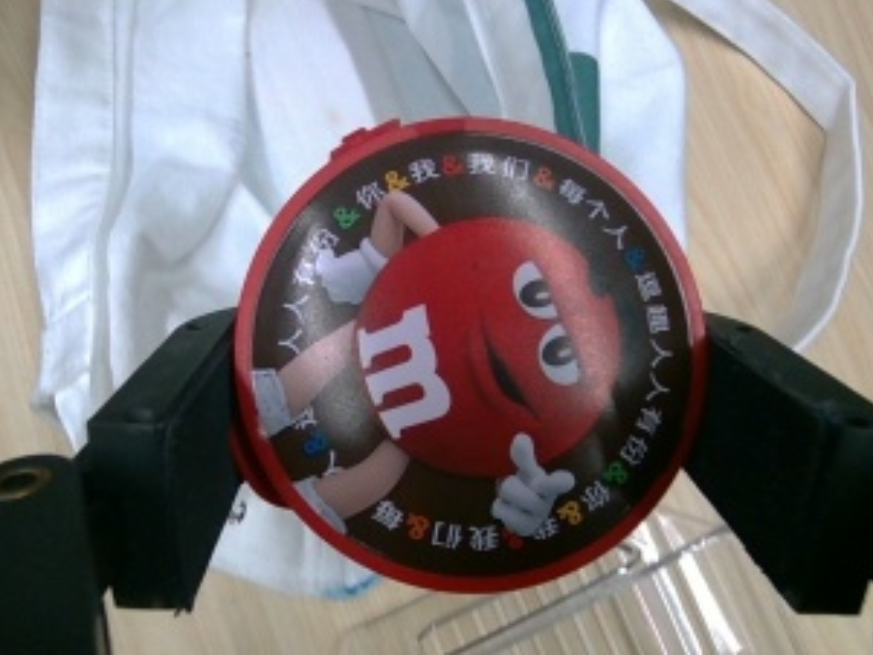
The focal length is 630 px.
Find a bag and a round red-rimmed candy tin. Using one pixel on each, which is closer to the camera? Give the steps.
Bag: pixel (221, 65), depth ≈ 28.6 cm
Round red-rimmed candy tin: pixel (474, 357), depth ≈ 8.5 cm
Comparison: 8.5 < 28.6
Closer: round red-rimmed candy tin
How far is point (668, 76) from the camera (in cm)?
27.2
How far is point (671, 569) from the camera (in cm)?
28.9
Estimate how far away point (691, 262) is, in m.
0.313
